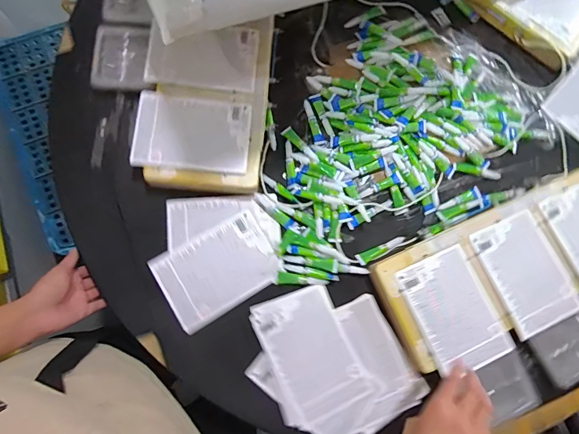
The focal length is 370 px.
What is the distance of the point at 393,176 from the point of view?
1.970ft

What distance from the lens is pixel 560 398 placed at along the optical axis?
58.0 cm

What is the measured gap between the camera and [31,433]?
0.810 feet

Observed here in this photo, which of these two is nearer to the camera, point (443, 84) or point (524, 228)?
point (524, 228)

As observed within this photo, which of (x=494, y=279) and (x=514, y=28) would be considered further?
(x=514, y=28)

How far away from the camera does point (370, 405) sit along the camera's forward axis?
0.53 metres

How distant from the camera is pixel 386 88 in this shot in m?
0.63

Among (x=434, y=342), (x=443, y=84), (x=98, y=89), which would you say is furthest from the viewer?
(x=443, y=84)

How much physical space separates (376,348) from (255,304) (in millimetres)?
191

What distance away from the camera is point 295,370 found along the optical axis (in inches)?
21.10

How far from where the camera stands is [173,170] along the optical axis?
0.55m

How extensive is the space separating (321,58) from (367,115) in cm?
15.0

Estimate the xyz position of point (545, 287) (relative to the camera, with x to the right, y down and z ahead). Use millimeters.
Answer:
(391, 108, 566)

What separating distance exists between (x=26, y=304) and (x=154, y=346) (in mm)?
173

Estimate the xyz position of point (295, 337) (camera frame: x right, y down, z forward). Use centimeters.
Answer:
(0.9, 17.7, 54.8)

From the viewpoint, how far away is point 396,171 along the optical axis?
607 millimetres

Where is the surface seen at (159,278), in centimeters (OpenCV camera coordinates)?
(-18.9, 8.9, 53.8)

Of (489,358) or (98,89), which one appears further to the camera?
(98,89)

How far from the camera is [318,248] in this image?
57.0 centimetres

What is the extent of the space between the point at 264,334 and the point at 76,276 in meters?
0.29

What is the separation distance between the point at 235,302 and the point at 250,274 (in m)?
0.05

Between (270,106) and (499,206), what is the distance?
0.40 m

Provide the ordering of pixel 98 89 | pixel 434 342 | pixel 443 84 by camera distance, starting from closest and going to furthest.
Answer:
pixel 434 342 < pixel 98 89 < pixel 443 84
